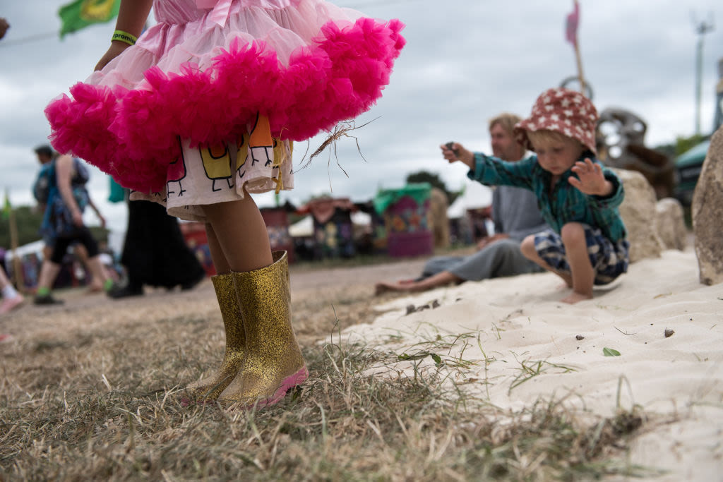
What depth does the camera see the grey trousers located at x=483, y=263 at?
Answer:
approx. 2.818m
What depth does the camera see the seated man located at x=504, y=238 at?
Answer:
approx. 2.914m
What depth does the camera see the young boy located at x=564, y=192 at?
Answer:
approx. 2.003m
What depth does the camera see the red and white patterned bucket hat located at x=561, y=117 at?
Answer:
approx. 1.975m
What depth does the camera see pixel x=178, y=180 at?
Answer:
approx. 1.346m
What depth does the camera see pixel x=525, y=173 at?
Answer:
approx. 2.085m
